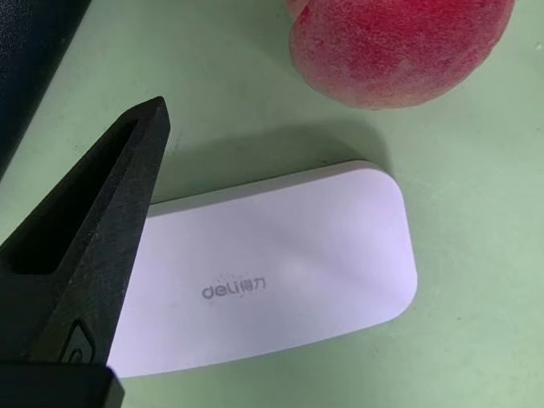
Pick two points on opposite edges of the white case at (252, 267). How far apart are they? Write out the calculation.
True span: about 6.1 cm
Endpoints: (235, 187), (271, 351)
Span in the image = sqrt((271 - 235)^2 + (351 - 187)^2) = 168 px
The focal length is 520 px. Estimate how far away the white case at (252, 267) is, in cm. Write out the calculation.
Depth = focal length * true span / span in the image = 520 * 6.1 / 168 = 18.9 cm
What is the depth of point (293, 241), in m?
0.180
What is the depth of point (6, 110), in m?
0.166
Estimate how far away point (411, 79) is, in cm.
14.0
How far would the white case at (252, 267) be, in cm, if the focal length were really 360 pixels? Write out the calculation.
Depth = focal length * true span / span in the image = 360 * 6.1 / 168 = 13.1 cm
